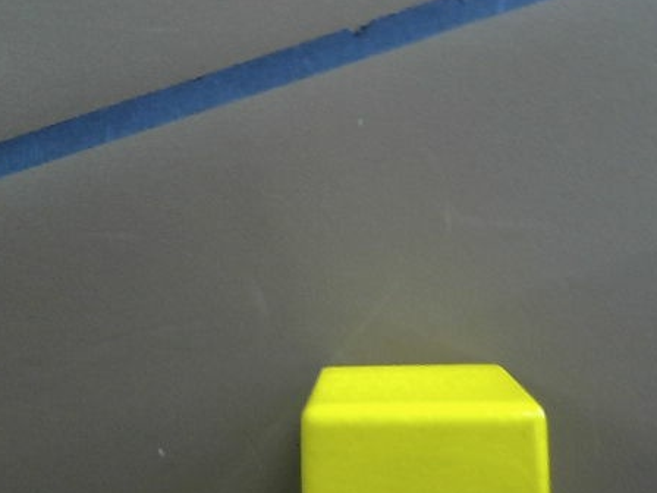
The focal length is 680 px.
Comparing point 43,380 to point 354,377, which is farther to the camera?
point 43,380

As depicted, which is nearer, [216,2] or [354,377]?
[354,377]

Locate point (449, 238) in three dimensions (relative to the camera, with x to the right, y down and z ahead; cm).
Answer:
(3.4, -0.2, 18.9)

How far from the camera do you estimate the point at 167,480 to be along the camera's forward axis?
0.195m

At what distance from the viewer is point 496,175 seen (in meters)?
0.188

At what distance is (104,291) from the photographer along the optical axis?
0.196 metres

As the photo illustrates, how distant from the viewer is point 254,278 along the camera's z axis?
0.193 m

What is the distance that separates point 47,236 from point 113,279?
0.023 metres

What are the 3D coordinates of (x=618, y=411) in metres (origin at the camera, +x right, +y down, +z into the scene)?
(0.080, 0.045, 0.186)

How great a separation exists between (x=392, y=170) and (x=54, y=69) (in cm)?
10.1

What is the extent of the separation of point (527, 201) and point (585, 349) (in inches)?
1.73

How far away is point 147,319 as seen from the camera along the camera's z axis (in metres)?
0.196

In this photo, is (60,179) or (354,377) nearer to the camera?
(354,377)

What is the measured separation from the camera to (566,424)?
18.7 centimetres

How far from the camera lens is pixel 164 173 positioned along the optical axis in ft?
0.640

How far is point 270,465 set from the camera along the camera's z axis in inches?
7.61

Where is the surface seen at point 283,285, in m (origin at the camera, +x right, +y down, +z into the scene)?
(-0.012, 0.011, 0.193)

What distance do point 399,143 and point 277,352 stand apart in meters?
0.068

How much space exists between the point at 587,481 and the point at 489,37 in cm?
12.6

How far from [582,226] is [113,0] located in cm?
14.8

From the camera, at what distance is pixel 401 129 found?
19.0 centimetres
